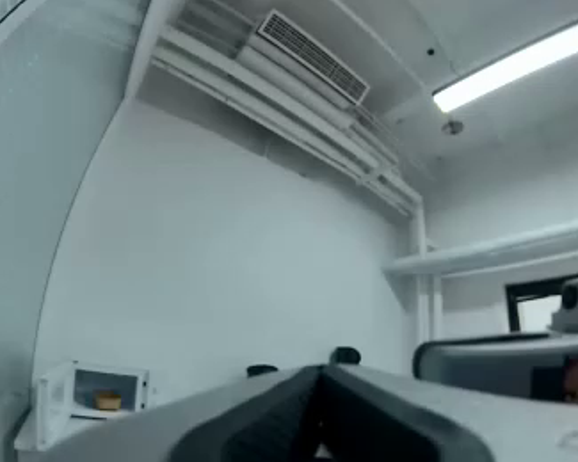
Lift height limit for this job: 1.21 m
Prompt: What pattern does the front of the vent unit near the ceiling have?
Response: A grid of dark slots

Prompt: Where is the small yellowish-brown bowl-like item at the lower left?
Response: It is inside the open microwave.

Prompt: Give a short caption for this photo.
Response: White room with an open microwave

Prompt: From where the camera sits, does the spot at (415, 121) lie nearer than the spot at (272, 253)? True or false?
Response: false

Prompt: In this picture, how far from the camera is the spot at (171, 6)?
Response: 4.8ft

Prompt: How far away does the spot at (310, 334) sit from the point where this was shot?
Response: 8.3ft

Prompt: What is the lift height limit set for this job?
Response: The lift height limit is 1.21 m.

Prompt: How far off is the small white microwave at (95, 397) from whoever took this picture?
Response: 4.3ft

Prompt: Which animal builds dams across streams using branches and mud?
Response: Beavers build dams across streams using branches and mud.

